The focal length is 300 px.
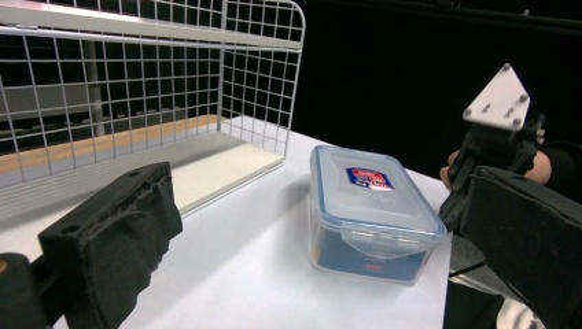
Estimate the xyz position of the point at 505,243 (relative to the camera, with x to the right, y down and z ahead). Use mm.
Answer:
(54, 20, 75)

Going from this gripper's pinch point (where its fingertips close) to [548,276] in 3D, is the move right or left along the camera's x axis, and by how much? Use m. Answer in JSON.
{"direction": "right", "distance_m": 0.047}

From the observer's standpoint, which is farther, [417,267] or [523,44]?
[523,44]

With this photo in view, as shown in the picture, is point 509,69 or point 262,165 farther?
point 262,165

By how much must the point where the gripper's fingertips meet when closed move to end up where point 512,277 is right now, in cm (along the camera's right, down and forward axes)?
(4.5, 2.1, -4.0)

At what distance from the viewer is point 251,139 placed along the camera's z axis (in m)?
0.598

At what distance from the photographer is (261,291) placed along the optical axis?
0.859 feet

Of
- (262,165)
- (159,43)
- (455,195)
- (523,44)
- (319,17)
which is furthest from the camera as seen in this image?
(319,17)

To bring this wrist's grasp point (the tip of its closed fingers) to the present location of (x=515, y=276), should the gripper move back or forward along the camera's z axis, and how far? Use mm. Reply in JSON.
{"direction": "back", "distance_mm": 41}

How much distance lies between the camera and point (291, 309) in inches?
9.84

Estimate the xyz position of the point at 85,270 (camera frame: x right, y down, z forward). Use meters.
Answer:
(-0.039, 0.020, 0.057)

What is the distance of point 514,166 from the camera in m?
0.311

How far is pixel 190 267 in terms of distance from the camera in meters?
0.273

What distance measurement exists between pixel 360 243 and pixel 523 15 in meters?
1.032

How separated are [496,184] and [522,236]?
0.047 feet

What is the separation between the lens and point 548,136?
925 mm

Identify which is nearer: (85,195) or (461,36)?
(85,195)

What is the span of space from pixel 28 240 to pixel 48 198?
7.0 cm

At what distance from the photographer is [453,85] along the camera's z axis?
1.006 meters

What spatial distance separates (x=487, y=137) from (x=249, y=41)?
0.277 meters

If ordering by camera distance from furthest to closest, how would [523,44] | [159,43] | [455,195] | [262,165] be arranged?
[523,44]
[262,165]
[455,195]
[159,43]

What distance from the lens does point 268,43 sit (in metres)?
0.371

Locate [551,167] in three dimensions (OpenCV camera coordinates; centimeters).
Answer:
(31.8, 0.4, 36.1)

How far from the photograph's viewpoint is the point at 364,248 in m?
0.273

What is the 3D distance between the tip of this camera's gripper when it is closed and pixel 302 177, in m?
0.367

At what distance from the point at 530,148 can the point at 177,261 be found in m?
0.374

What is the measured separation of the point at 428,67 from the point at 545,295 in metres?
1.113
